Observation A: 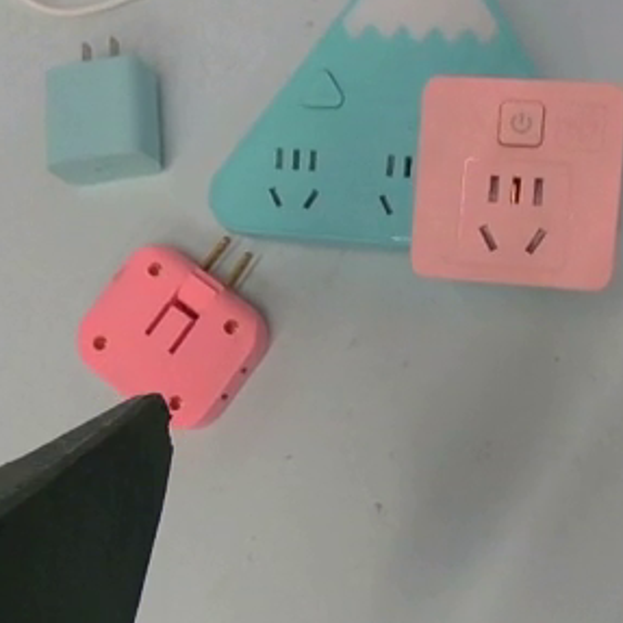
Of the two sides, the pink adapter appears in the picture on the right.
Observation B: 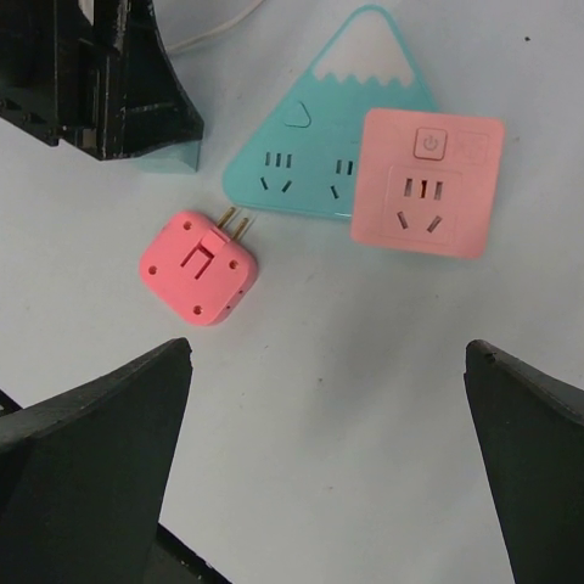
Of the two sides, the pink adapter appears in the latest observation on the right.
